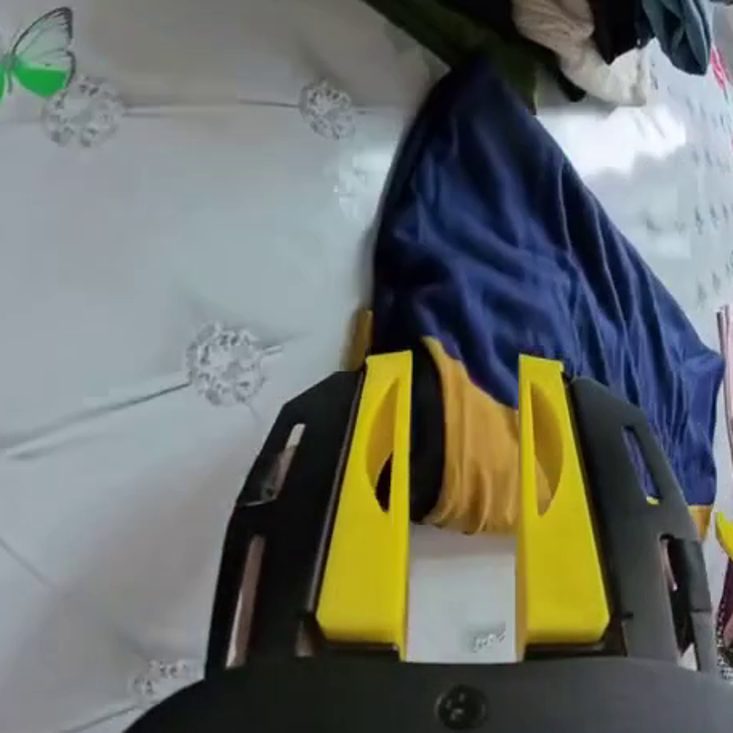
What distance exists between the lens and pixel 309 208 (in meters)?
0.230

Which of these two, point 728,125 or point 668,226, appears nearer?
point 668,226

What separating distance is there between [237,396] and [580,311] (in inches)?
10.56

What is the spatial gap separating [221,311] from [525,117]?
25.3cm

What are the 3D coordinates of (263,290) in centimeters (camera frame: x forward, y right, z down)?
(21.6, -5.1, -3.6)

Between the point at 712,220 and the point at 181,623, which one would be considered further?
the point at 712,220

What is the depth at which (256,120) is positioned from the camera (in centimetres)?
21.3

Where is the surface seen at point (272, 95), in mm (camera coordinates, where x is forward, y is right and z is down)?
(218, -56, -143)

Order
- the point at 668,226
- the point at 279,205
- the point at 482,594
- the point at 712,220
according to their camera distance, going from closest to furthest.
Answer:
the point at 279,205, the point at 482,594, the point at 668,226, the point at 712,220

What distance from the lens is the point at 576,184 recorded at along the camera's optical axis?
326 millimetres

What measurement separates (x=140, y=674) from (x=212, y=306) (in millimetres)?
173

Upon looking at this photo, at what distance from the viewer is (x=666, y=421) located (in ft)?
1.435

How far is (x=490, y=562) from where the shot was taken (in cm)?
29.4

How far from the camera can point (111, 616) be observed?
0.551ft

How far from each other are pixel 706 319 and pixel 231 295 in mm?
738

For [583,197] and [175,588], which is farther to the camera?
[583,197]

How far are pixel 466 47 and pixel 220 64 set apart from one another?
0.618 ft

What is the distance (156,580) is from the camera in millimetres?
181

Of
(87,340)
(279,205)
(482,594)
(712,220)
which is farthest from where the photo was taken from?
(712,220)

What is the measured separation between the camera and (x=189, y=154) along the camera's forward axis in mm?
195

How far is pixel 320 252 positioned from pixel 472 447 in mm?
129

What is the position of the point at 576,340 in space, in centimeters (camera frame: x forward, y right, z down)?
(32.4, 16.3, -2.1)

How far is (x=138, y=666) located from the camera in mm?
170
